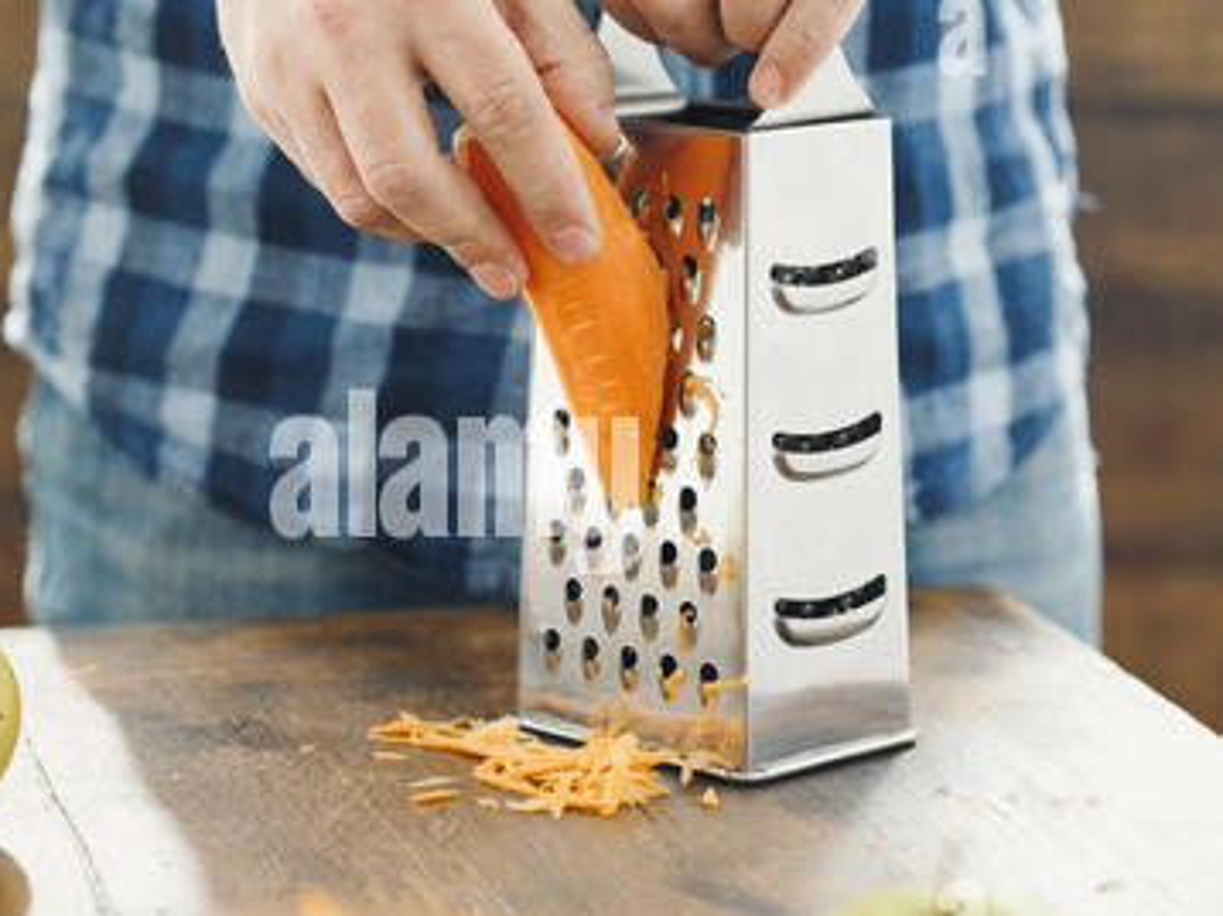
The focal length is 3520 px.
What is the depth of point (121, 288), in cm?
119.8
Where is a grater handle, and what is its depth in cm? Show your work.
Location: (667, 97)
Edges: (616, 70), (872, 107)
Span in pixels = √((872 − 616)² + (107 − 70)²) = 259 px
Actual span ≈ 7.5 cm
Distance = focal length × actual span ÷ span in pixels = 3520 × 7.5 ÷ 259 = 101.9 cm
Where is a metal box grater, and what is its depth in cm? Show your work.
Location: (739, 459)
Edges: (698, 767), (835, 56)
Span in pixels = √((835 − 698)² + (767 − 56)²) = 724 px
Actual span ≈ 20.8 cm
Distance = focal length × actual span ÷ span in pixels = 3520 × 20.8 ÷ 724 = 101.1 cm
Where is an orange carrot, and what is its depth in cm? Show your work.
Location: (599, 322)
Edges: (469, 135), (643, 500)
Span in pixels = √((643 − 469)² + (500 − 135)²) = 404 px
Actual span ≈ 11.4 cm
Distance = focal length × actual span ÷ span in pixels = 3520 × 11.4 ÷ 404 = 99.3 cm
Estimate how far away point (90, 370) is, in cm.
120.0
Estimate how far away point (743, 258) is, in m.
0.99
